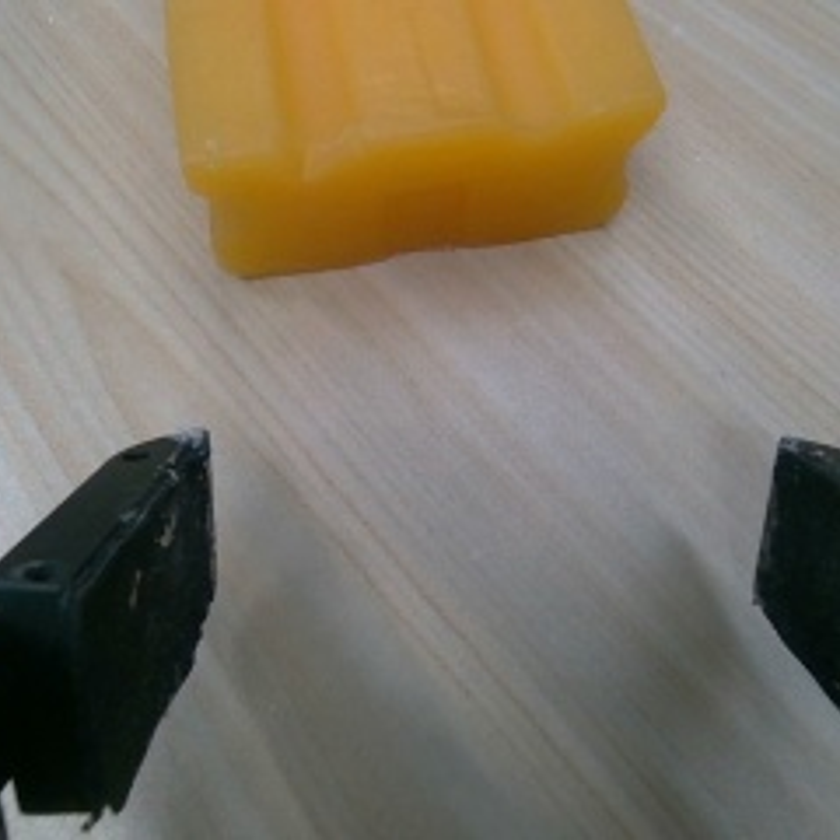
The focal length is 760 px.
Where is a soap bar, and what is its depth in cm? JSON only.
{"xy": [400, 124], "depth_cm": 11.2}
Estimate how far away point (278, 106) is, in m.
0.112
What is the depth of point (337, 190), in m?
0.115
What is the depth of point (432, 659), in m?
0.112
